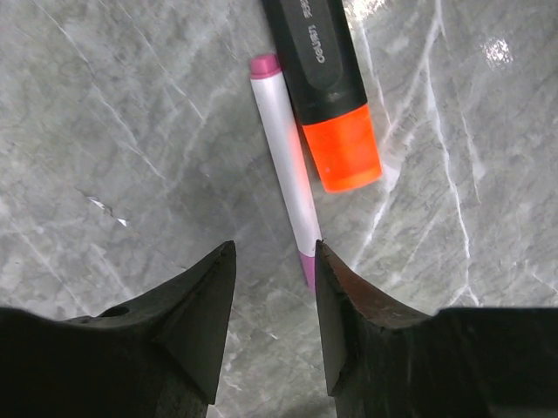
With respect to the gripper tips, the lateral displacement of the white pen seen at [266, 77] is 2 millimetres to the left.
With respect to the gripper tips, the lateral displacement of the orange cap is 27 millimetres to the right.
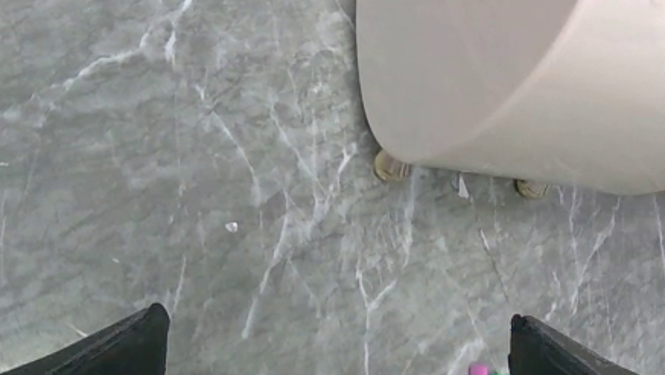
With respect to the gripper tips, the lateral displacement of the pink pen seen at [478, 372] is 84 millimetres to the right.
